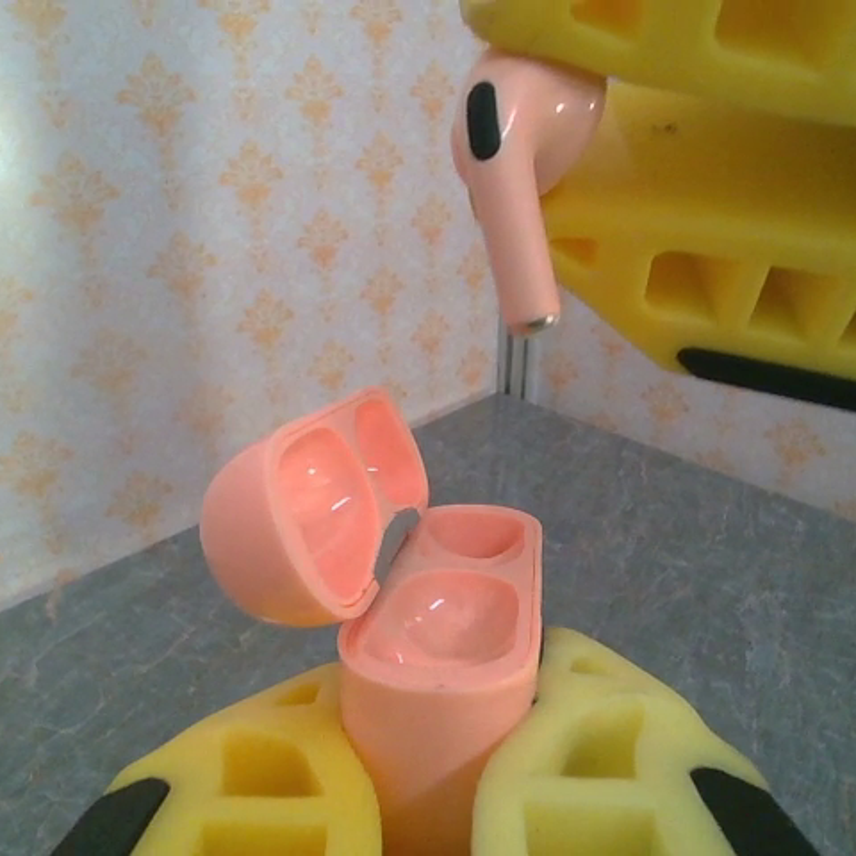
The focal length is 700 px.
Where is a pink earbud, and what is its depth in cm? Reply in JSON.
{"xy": [528, 116], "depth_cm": 6.7}
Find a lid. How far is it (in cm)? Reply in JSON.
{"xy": [327, 498], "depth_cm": 8.4}
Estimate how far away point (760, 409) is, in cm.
70.8
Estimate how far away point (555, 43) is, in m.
0.07
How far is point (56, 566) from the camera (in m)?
0.56
